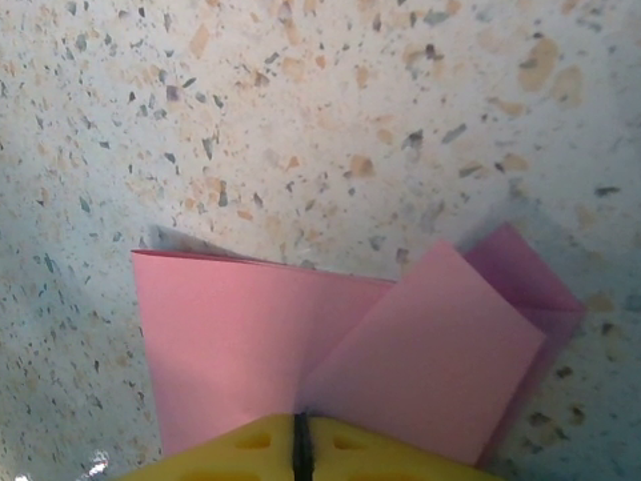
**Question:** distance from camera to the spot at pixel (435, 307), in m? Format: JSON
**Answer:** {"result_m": 0.070}

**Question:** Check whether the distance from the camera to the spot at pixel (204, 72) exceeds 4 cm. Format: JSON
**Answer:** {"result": true}

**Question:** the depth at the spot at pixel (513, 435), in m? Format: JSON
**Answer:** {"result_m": 0.071}

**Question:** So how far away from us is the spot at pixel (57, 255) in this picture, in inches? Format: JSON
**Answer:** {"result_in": 5.1}

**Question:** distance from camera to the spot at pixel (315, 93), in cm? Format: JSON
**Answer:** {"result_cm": 7.7}

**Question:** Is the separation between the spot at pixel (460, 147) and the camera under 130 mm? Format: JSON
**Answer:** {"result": true}

